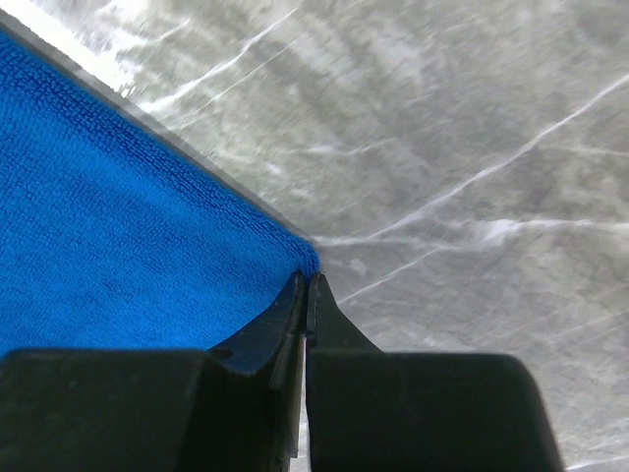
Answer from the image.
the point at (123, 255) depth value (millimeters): 143
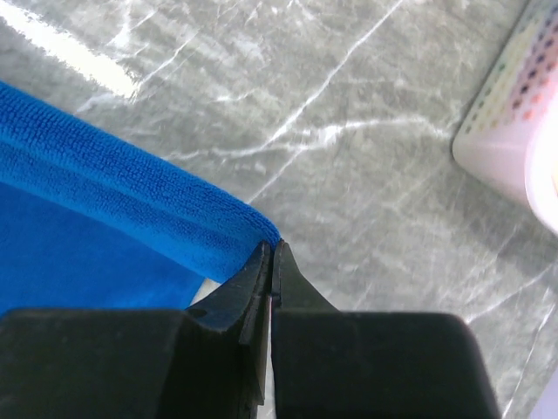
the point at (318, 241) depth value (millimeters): 255
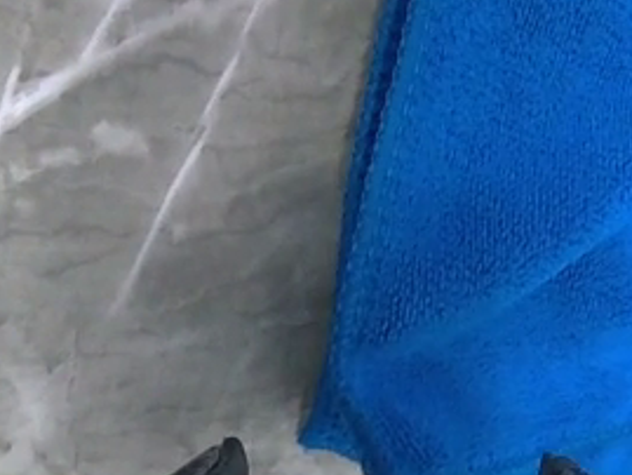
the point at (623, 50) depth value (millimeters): 180
